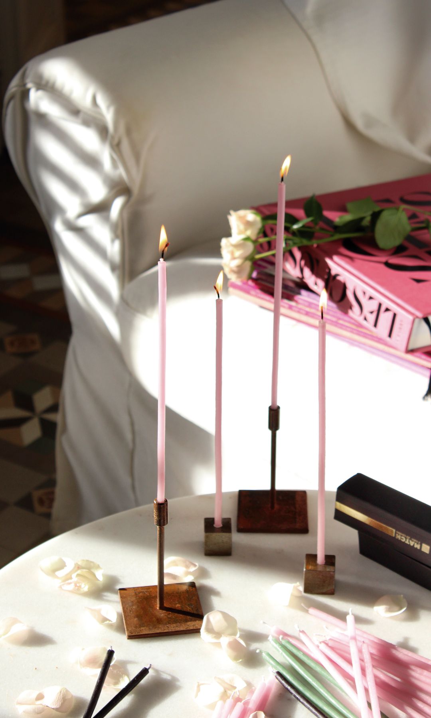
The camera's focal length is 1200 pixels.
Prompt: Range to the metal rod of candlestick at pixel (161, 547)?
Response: about 0.775 m

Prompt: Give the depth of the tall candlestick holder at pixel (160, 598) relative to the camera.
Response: about 0.794 m

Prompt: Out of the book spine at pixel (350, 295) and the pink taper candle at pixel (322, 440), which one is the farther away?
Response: the book spine

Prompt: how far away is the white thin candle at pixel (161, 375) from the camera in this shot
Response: about 0.747 m

